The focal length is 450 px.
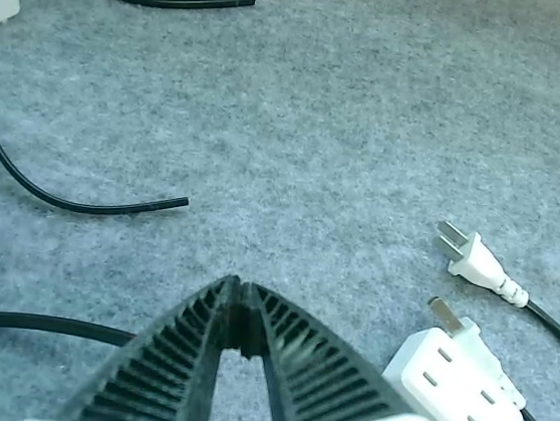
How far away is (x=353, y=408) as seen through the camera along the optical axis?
0.08 m

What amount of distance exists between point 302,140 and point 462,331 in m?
0.12

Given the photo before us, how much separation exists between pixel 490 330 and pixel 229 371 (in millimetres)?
125

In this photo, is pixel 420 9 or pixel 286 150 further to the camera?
pixel 420 9

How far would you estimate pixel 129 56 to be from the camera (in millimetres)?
246

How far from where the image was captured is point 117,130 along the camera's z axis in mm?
220

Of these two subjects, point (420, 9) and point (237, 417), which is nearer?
point (237, 417)

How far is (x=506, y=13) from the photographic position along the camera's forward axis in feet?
1.22

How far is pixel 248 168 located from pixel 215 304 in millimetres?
124

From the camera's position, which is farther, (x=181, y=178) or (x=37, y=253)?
(x=181, y=178)

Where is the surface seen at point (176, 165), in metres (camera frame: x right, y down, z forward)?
(-0.050, -0.022, 0.218)

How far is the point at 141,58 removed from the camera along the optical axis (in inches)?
9.74

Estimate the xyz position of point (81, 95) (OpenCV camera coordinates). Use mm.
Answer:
(-98, -57, 224)

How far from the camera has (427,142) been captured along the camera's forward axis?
0.889 feet

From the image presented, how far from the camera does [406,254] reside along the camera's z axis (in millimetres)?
225

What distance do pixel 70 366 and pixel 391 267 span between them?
0.14 m

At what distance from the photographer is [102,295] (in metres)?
0.18

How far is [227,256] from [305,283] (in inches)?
1.46

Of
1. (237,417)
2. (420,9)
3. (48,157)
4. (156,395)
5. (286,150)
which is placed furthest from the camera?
(420,9)

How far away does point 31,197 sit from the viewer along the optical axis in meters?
0.19

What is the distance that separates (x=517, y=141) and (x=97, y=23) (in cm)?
26.4

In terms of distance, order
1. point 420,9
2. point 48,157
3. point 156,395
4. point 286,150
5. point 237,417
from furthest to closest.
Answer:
point 420,9
point 286,150
point 48,157
point 237,417
point 156,395

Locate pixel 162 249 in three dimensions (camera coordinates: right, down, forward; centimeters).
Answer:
(-5.1, 1.7, 19.4)
